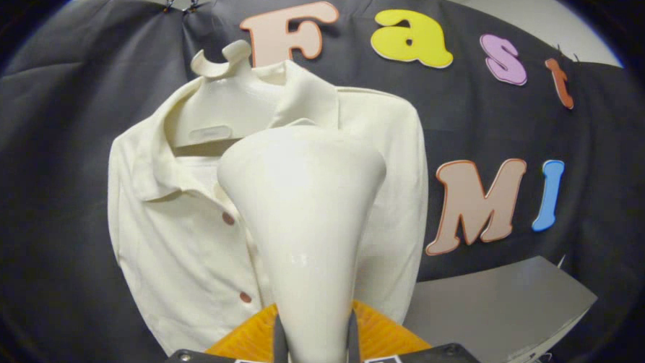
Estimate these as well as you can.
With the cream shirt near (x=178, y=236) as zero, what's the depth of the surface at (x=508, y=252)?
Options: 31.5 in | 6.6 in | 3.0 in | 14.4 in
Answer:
14.4 in
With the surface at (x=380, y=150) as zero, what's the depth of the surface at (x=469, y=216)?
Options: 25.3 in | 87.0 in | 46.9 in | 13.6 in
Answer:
13.6 in
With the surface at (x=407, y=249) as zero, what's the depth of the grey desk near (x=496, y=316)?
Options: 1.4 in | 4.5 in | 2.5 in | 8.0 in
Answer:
2.5 in
